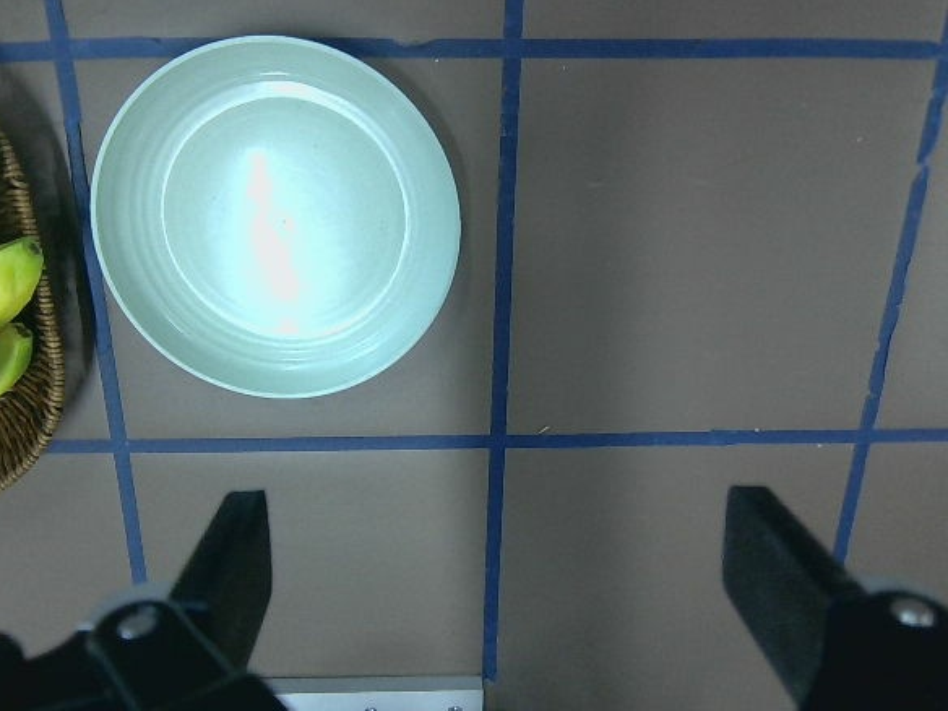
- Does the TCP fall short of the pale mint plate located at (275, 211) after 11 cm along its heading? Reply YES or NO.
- YES.
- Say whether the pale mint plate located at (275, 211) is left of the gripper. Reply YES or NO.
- YES.
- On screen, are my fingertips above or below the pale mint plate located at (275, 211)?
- Below.
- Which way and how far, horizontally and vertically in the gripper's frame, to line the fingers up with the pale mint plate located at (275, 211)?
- Left by 11.1 cm; up by 4.2 cm.
